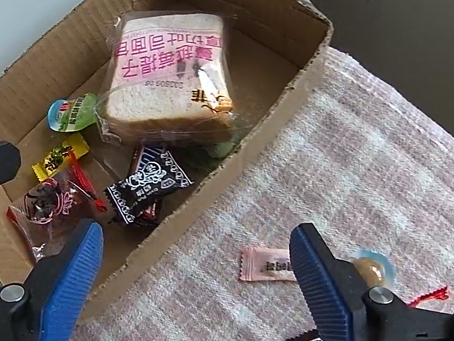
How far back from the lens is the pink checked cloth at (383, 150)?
Roughly 21.8 centimetres
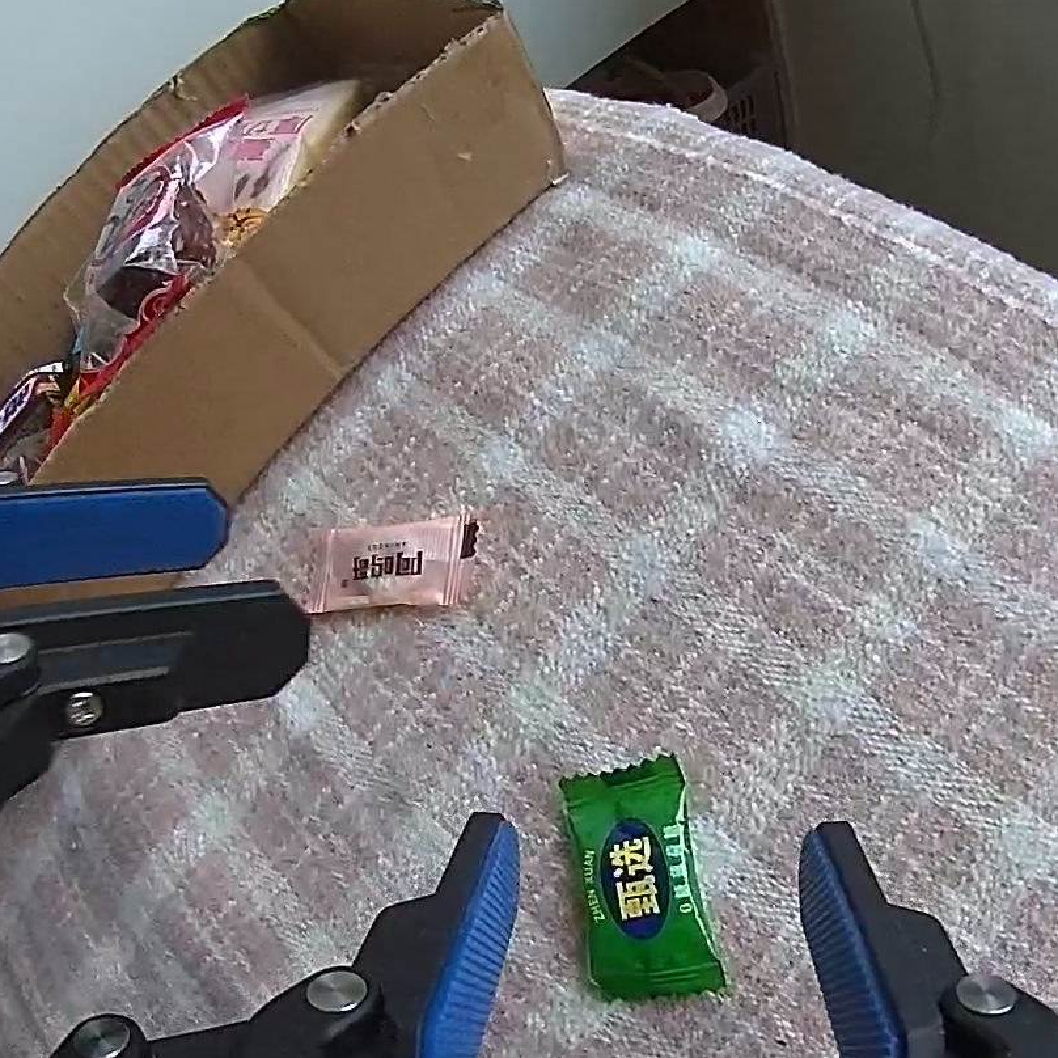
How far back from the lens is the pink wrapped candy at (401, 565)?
Roughly 18.1 centimetres
